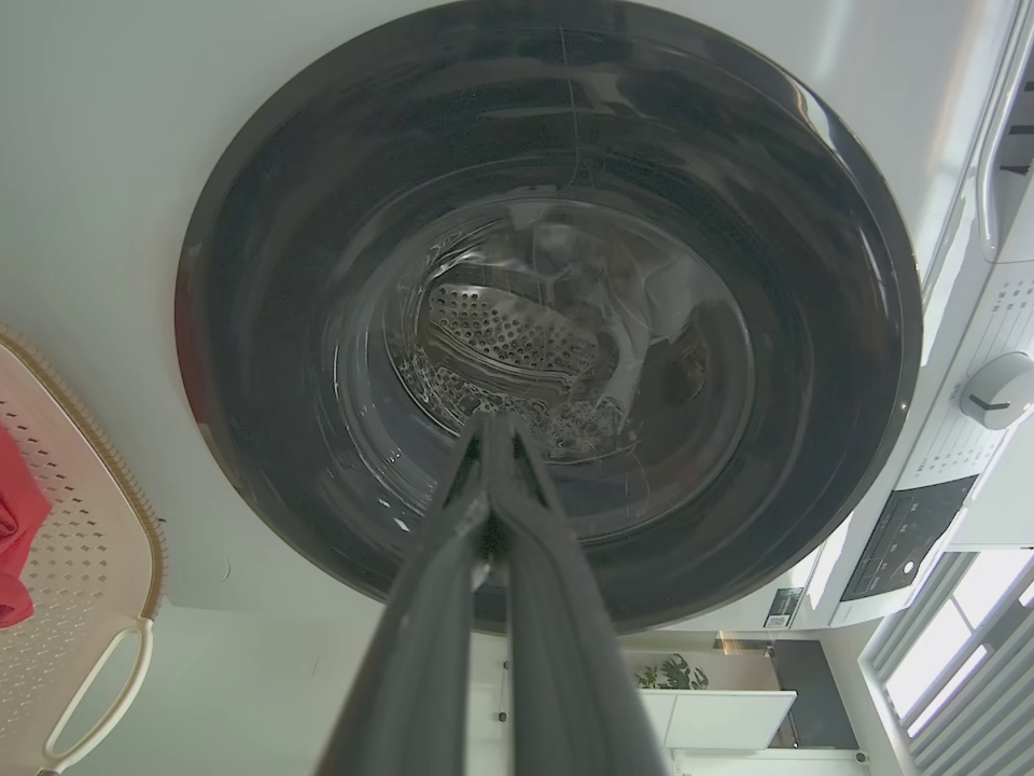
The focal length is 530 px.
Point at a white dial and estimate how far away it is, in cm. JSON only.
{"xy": [1002, 391], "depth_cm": 33.6}
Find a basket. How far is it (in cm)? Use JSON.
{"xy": [109, 518], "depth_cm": 41.6}
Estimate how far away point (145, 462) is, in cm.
46.0
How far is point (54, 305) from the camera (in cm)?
37.1
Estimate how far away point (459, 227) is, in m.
0.319
